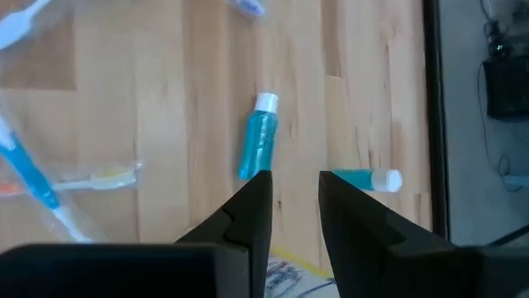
farther from the fingertips — the blue bottle seen at (261, 128) or the toothbrush seen at (12, 28)?

toothbrush

Someone wants to drag the blue bottle seen at (261, 128) to the white cap seen at (385, 177). Do they drag it right or left in the picture?

right

Regarding the picture, is the blue bottle seen at (261, 128) down or up from the white cap seen at (385, 177)?

up

Taking the white cap seen at (385, 177) as the reference, is the toothbrush seen at (12, 28) farther or closer from the camera's point of view?

closer

